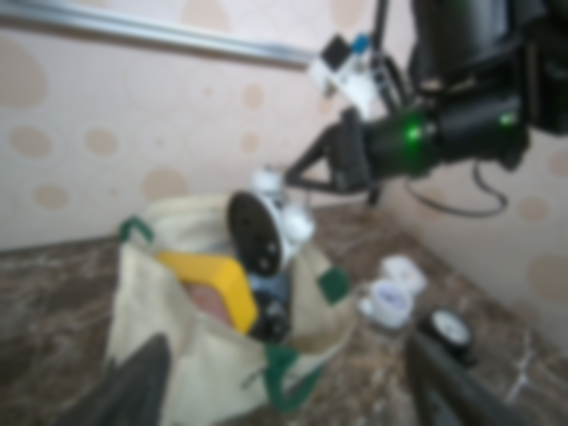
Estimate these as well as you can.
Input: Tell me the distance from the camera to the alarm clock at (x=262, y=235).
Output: 30.5 centimetres
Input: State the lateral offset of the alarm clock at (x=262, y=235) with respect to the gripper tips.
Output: left: 3.1 centimetres
